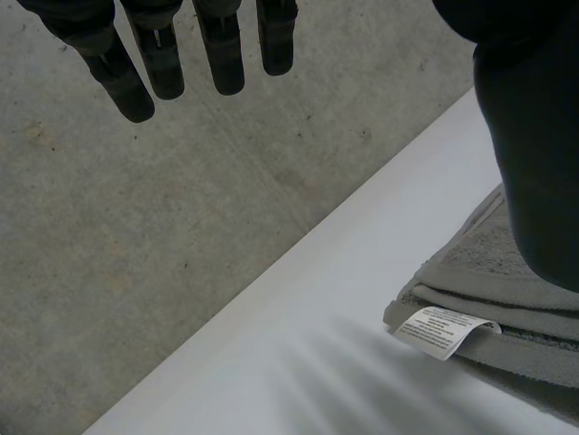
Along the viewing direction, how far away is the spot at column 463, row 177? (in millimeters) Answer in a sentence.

The depth of the spot at column 463, row 177 is 447 mm.

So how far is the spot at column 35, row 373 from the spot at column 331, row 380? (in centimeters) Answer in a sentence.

In the real scene, the spot at column 35, row 373 and the spot at column 331, row 380 are separated by 51.5 cm, point to point.

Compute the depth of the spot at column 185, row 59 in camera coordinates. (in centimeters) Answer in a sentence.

Relative to the camera, the spot at column 185, row 59 sits at a depth of 63.6 cm.

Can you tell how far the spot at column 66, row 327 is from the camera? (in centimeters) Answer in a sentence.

From the viewpoint of this photo, the spot at column 66, row 327 is 58.1 cm away.

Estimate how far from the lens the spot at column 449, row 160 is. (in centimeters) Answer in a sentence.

The camera sees the spot at column 449, row 160 at a depth of 52.9 cm.

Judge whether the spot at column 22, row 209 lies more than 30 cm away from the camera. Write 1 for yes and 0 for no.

1

